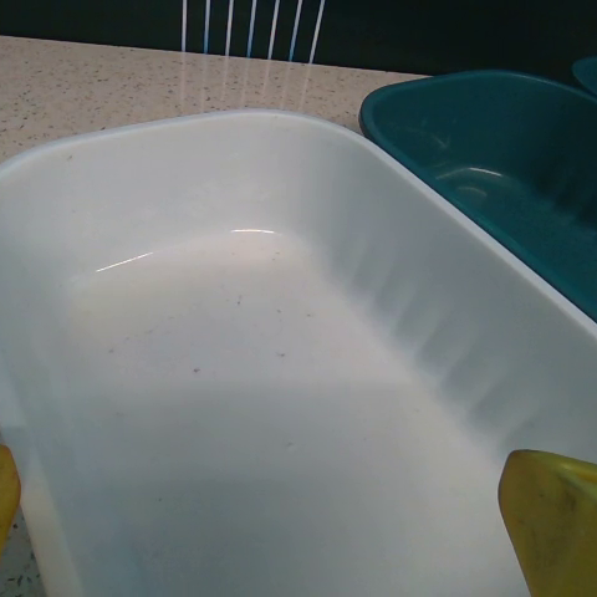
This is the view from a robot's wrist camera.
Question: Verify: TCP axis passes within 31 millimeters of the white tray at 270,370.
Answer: no

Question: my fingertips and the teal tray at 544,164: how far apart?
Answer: ~298 millimeters

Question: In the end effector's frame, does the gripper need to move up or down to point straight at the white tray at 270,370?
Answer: down

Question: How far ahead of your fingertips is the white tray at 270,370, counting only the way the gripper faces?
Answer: ~96 millimeters

